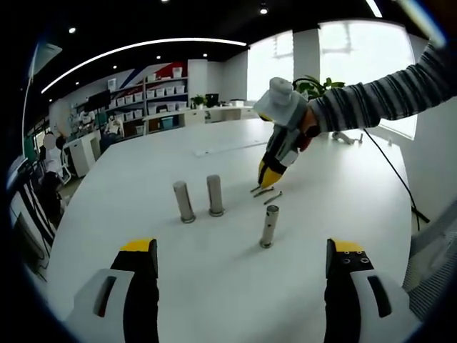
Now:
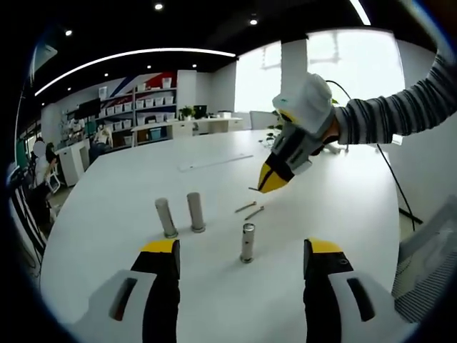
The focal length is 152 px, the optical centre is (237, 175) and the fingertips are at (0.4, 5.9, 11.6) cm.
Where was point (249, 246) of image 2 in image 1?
[271, 229]
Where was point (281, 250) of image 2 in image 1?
[301, 235]
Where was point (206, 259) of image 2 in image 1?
[225, 244]
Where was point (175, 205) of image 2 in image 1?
[193, 188]
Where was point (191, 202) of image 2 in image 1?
[210, 185]
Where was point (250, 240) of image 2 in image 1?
[272, 223]
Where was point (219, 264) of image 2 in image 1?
[238, 249]
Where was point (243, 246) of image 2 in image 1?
[264, 229]
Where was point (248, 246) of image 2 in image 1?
[270, 229]
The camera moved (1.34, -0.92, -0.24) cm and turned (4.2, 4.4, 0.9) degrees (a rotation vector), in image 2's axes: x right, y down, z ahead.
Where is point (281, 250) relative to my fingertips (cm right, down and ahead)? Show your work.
Same point in image 1: (301, 235)
Lens distortion: too large to triangulate
Depth by eye ≈ 19.4 cm
Right of the camera ≈ 6.3 cm
Down from the camera ≈ 10.9 cm
Offset = (right, down, depth) − fingertips = (6.3, 10.9, 19.4) − (0.4, 5.9, 11.6) = (5.9, 5.0, 7.8) cm
Is that point where the fingertips would close? no
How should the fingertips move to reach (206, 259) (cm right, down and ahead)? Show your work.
Same point in image 1: (225, 244)
Lens distortion: too large to triangulate
Depth by eye ≈ 17.8 cm
Right of the camera ≈ -4.2 cm
Down from the camera ≈ 11.4 cm
Offset = (right, down, depth) − fingertips = (-4.2, 11.4, 17.8) − (0.4, 5.9, 11.6) = (-4.6, 5.5, 6.2) cm
Is that point where the fingertips would close? no
